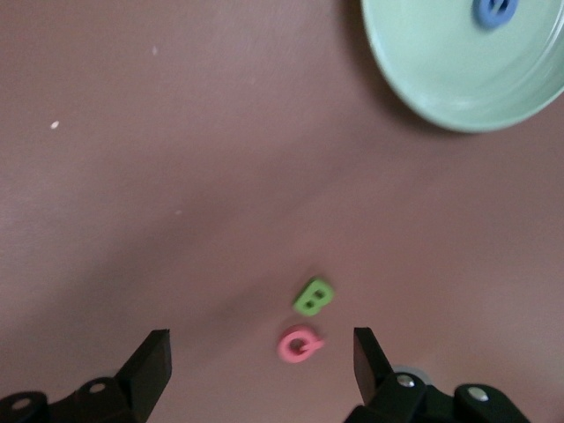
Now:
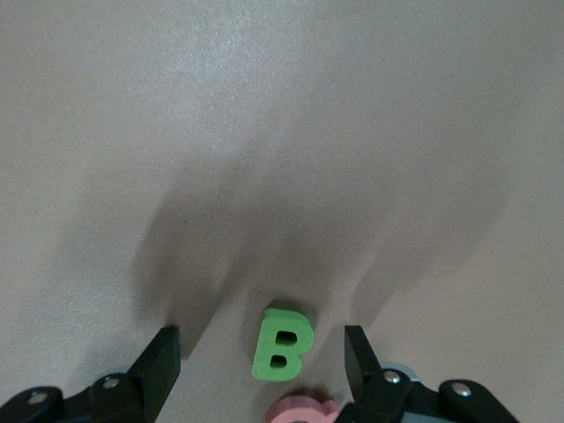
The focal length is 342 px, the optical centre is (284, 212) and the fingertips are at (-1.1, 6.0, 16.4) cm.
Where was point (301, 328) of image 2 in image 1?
[328, 292]
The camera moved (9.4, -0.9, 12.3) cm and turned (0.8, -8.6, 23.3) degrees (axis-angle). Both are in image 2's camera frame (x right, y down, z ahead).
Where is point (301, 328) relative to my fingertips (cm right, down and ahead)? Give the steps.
Match in image 1: (328, 292)
Lens distortion: small
Without the rotation = (328, 292) rotated by (-0.8, 8.6, -23.3) degrees = (411, 265)
Disparity in x = 411 − 301 = 110 px
Pixels from centre = 411 − 284 = 127 px
Depth = (focal length × move right − pixels from centre × move ahead) ÷ disparity = (342 × 9.4 − 127 × 12.3) ÷ 110 = (3214.8 − 1562.1) ÷ 110 = 1652.7 ÷ 110 = 15.0 cm
Right of the camera = (x − centre x) × depth ÷ focal length = (301 − 284) × 15.0 ÷ 342 = 0.7 cm
Down from the camera = (y − centre y) × depth ÷ focal length = (328 − 212) × 15.0 ÷ 342 = 5.1 cm
Offset = (right, down, depth) − fingertips = (0.7, 5.1, 15.0) − (-1.1, 6.0, 16.4) = (1.8, -0.9, -1.4) cm
Between the fingers? maybe
